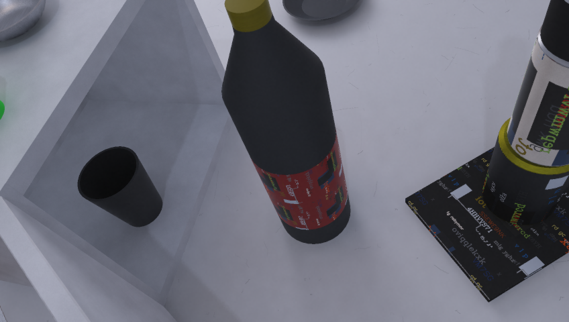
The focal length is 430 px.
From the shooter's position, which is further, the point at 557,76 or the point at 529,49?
the point at 529,49

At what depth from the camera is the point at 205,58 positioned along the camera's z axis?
586 millimetres

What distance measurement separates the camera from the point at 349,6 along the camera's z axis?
73.4 cm

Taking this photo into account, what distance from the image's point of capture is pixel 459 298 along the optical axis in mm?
453

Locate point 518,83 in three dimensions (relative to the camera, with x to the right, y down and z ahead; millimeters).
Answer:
(318, -105, 592)

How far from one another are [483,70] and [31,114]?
1.844 feet

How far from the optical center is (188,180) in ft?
1.95

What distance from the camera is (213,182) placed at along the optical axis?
60.7 cm

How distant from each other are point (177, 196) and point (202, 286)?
128 millimetres

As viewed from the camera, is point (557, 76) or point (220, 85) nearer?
point (557, 76)

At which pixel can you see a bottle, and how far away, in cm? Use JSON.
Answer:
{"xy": [286, 122], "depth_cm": 33.9}

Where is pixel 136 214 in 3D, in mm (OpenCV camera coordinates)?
(-183, 66, 537)

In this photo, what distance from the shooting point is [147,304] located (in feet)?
1.43

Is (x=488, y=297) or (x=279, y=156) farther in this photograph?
(x=488, y=297)

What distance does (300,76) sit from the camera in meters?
0.33

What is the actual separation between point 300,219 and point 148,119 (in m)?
0.34

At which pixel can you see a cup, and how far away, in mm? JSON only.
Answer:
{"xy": [113, 178], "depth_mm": 560}

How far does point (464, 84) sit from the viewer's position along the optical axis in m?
0.61

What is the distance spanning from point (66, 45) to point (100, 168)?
7.52 inches
